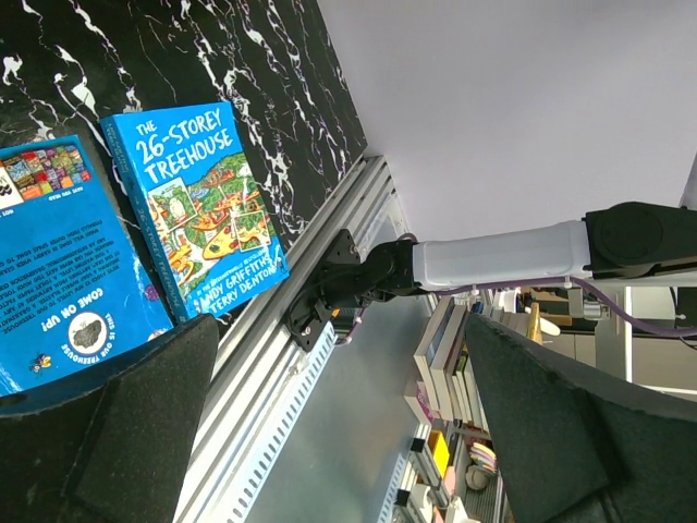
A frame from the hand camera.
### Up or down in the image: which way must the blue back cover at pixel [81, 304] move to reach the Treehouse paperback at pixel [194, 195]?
Up.

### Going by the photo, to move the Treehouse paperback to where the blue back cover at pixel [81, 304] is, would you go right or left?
Left.

